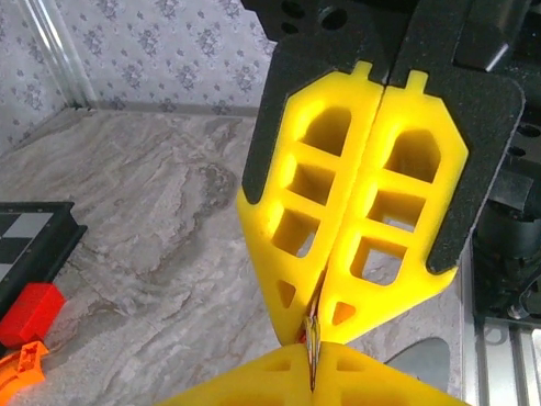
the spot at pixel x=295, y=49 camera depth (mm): 94
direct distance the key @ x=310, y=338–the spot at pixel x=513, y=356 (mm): 346
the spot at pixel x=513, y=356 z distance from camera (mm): 351
